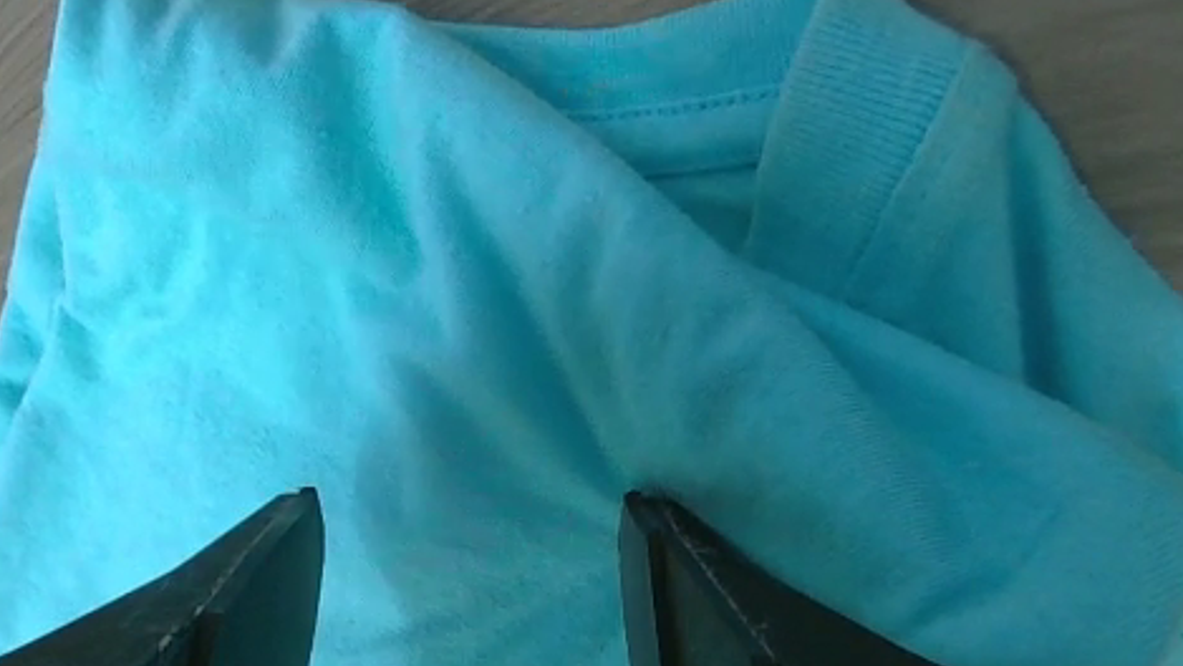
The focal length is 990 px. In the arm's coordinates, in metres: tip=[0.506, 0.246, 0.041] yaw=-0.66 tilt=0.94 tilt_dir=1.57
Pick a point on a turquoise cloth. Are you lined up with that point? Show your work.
Turquoise cloth: pixel (757, 253)
Where the gripper would land if it went straight down: (511, 515)
Error right in the image ≈ 0.036 m
Error up in the image ≈ 0.042 m
Image right, in the arm's axes = (cos(yaw), sin(yaw)) = (cos(-0.66), sin(-0.66)) = (0.790, -0.613)
Image up, in the arm's axes = (-sin(yaw), cos(yaw)) = (0.613, 0.790)
Move = error right * image right + error up * image up = 0.036 * (0.790, -0.613) + 0.042 * (0.613, 0.790) = (0.054, 0.011) m
Goal = tip + move = (0.506, 0.246) + (0.054, 0.011) = (0.560, 0.257) m
Length of the move = sqrt(0.054^2 + 0.011^2) = 0.055 m
Lined up (within 0.02 m)? 0.055 >= 0.02, so no
